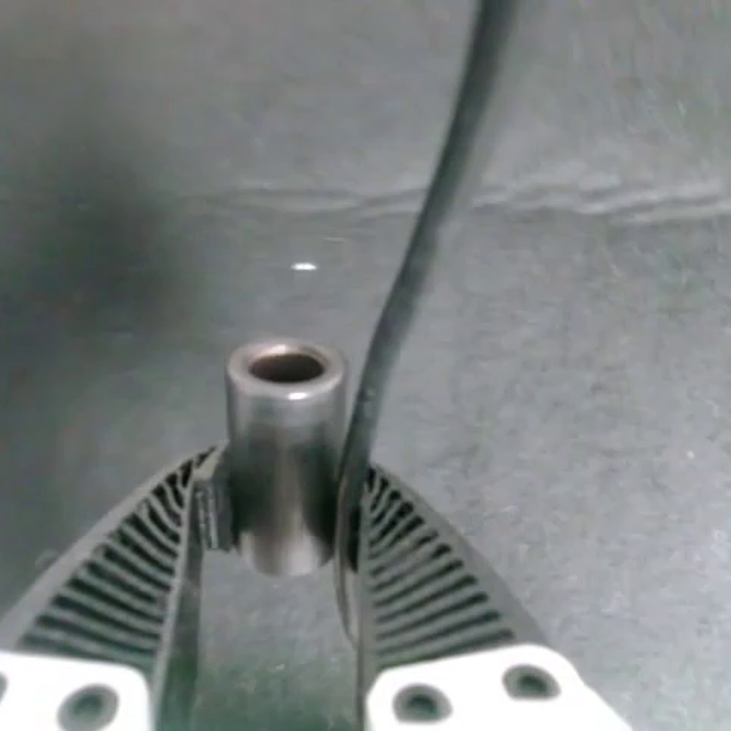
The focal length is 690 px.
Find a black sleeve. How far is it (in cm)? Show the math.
Location: (285, 457)
Endpoints: (265, 572), (290, 340)
Size in the image = √((290 - 265)² + (572 - 340)²) = 233 px
Physical size ≈ 4.2 cm
Distance = focal length × physical size / size in the image = 690 × 4.2 / 233 = 12.4 cm
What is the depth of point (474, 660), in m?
0.08
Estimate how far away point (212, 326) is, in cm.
25.5
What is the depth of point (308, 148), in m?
0.25
